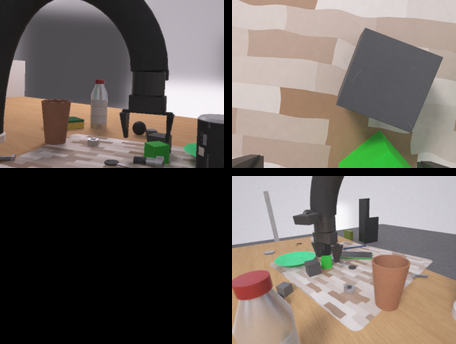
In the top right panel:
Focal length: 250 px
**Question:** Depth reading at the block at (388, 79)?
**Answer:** 121 mm

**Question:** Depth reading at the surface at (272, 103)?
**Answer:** 164 mm

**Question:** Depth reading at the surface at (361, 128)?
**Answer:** 166 mm

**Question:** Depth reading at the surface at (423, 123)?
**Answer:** 165 mm

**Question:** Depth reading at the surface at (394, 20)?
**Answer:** 158 mm

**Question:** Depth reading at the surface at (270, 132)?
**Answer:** 166 mm

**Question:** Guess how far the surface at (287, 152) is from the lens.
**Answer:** 168 mm

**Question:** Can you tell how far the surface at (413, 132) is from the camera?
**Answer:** 166 mm

